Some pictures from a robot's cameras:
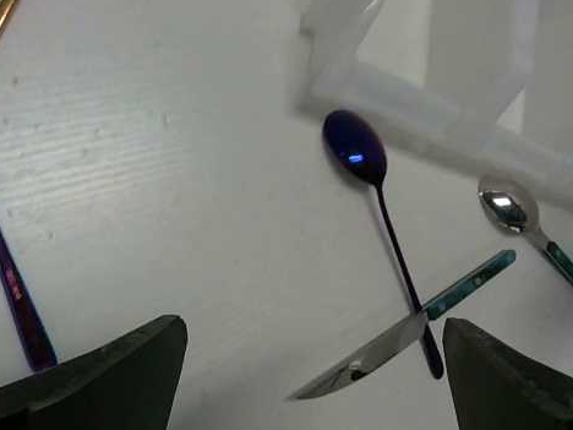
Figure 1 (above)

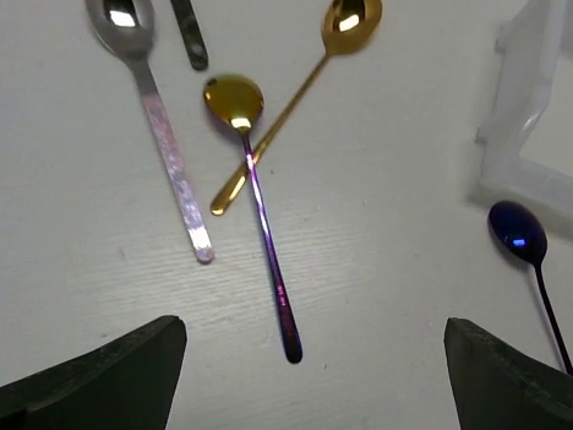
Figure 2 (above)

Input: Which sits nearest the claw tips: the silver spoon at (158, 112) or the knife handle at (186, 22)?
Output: the silver spoon
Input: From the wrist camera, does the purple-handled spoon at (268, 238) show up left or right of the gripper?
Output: left
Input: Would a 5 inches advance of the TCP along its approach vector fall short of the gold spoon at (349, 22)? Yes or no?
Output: yes
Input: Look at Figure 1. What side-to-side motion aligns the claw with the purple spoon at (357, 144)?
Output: 0.8 inches right
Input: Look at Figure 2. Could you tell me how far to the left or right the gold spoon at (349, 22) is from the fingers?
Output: 0.7 inches right
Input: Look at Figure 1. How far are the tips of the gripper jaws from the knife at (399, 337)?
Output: about 8.0 inches
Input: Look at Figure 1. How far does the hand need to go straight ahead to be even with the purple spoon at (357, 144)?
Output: about 7.2 inches
